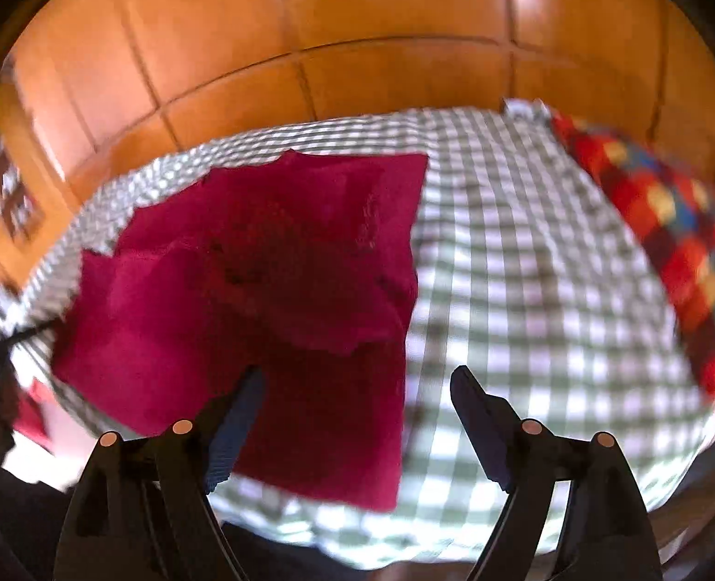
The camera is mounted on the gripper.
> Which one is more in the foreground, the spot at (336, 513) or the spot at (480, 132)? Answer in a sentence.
The closer one is the spot at (336, 513).
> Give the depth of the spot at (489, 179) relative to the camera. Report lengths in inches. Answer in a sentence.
It's 10.7 inches away.
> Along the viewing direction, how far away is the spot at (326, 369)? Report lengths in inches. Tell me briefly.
6.5 inches or so.
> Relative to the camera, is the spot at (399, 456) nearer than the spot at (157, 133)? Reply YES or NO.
YES
